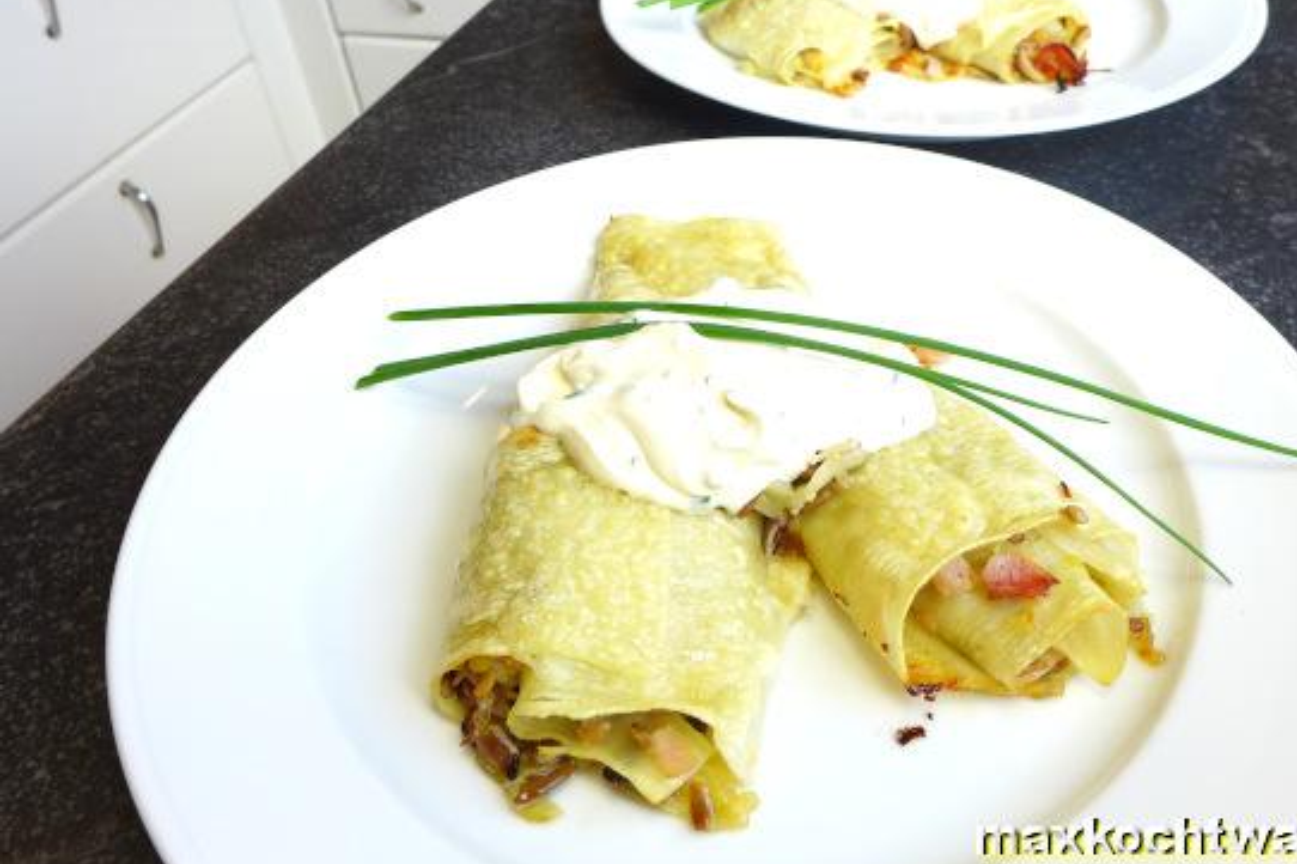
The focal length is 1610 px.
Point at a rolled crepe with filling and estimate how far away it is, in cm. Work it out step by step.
Position in the image: (620, 597)
Opposite edges: (544, 817), (673, 223)
Size in pixels = sqrt((673 - 544)**2 + (817 - 223)**2) = 608 px
True size ~ 13.8 cm
Distance = focal length * true size / size in pixels = 1610 * 13.8 / 608 = 36.5 cm
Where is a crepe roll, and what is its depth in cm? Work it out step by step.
Position in the image: (975, 563)
Opposite edges: (824, 494), (1128, 635)
Size in pixels = sqrt((1128 - 824)**2 + (635 - 494)**2) = 335 px
True size ~ 7.9 cm
Distance = focal length * true size / size in pixels = 1610 * 7.9 / 335 = 38.0 cm
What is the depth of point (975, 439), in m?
0.402
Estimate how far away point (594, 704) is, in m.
0.350
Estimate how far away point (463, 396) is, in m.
0.431
